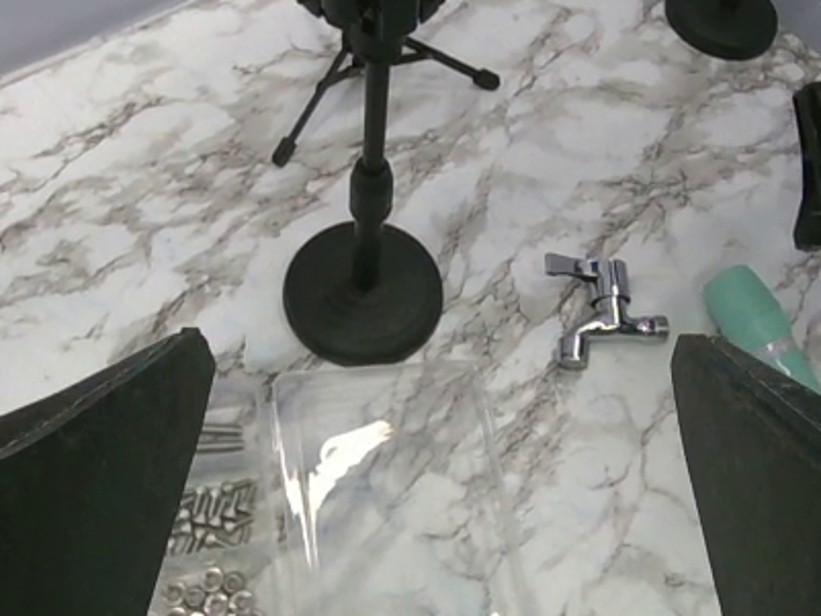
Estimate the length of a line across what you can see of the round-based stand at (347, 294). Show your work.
Real size ≈ 10.8 cm
Edge pixels: (283, 294), (441, 294)
Size in the image = 441 − 283 = 158 px
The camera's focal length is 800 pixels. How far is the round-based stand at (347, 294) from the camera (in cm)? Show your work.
Distance from the camera = focal length × real size / size in the image = 800 × 10.8 / 158 = 54.7 cm
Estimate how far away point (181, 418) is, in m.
0.14
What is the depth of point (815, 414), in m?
0.10
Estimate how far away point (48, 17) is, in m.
0.61
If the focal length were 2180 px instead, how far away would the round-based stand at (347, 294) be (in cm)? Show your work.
Distance from the camera = focal length × real size / size in the image = 2180 × 10.8 / 158 = 149.0 cm
